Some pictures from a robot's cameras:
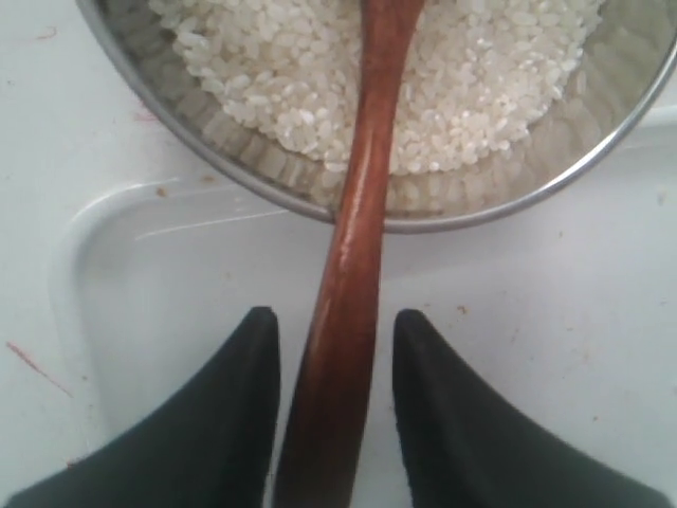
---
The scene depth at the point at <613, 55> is 13.3 centimeters.
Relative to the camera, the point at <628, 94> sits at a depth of 12.5 centimeters.
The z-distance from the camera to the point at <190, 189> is 16.2 centimeters.
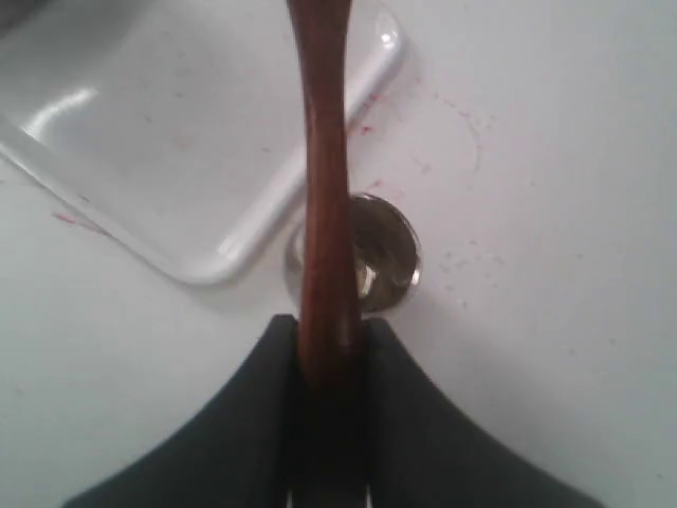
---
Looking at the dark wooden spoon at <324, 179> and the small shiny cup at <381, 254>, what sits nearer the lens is the dark wooden spoon.
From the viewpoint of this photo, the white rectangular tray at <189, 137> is 36.8 centimeters away.
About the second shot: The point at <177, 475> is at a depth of 6.1 centimeters.
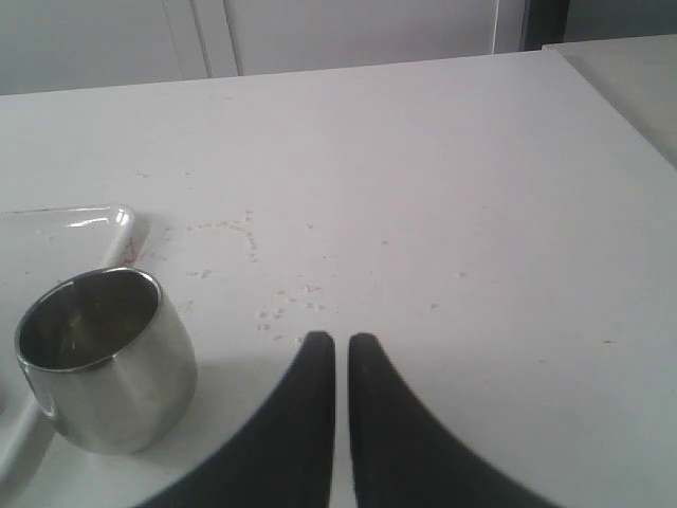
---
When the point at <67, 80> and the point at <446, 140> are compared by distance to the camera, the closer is the point at <446, 140>.
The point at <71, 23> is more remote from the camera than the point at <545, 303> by 45.6 centimeters.
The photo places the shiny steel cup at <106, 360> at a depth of 23.8 centimeters.
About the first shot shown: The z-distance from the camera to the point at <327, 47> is 13.0 centimeters.
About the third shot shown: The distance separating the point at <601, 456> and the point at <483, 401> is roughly 6.1 centimeters.
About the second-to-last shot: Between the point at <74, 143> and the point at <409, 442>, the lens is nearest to the point at <409, 442>.
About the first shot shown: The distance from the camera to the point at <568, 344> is 20.7 centimeters.
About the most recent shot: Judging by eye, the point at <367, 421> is 7.7 centimeters from the camera.
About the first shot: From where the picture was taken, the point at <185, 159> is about 16.1 centimeters away.
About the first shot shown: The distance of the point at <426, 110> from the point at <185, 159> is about 7.5 centimeters.
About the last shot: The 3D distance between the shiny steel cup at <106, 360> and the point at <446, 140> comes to 39.5 centimeters.
